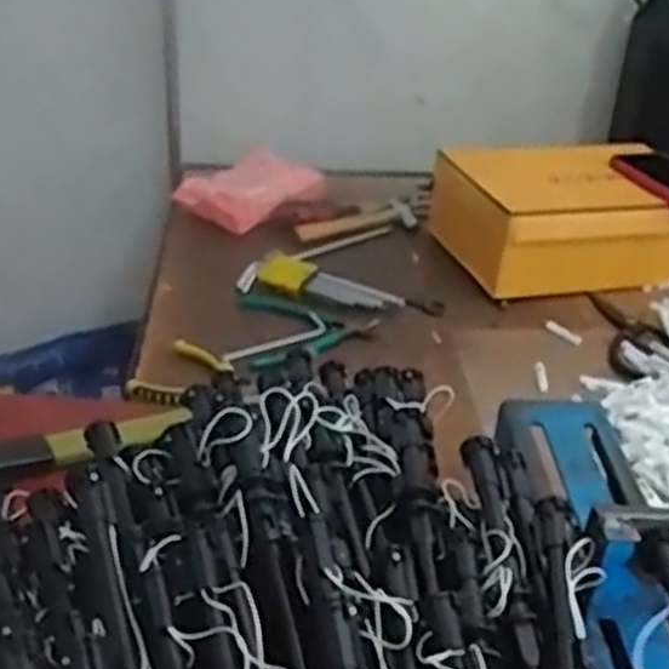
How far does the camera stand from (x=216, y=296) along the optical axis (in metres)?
1.141

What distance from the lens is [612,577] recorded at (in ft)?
1.758

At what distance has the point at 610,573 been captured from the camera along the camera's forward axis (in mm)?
538

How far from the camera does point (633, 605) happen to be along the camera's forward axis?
0.521 meters

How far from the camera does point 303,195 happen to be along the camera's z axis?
1.137 m

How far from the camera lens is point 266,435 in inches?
23.17

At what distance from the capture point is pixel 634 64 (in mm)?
1246

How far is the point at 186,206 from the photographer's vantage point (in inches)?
43.48

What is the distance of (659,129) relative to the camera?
1.284 metres
